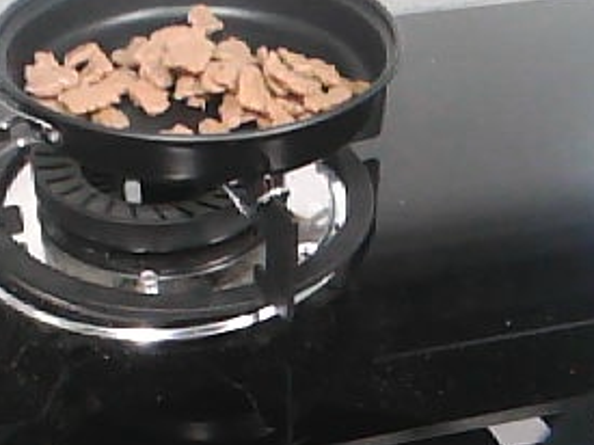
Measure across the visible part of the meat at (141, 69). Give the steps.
Actual size ~ 12.9 cm
Edge pixels: (24, 69), (335, 69)
Size in pixels = 335 - 24 = 311 px
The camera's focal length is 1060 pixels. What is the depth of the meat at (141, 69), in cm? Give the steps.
Distance from the camera = focal length * actual size / size in pixels = 1060 * 12.9 / 311 = 44.0 cm
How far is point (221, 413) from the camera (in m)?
0.395
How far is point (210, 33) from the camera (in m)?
0.468
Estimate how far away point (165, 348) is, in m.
0.419
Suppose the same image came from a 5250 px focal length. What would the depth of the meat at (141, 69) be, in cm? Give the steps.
Distance from the camera = focal length * actual size / size in pixels = 5250 * 12.9 / 311 = 217.8 cm
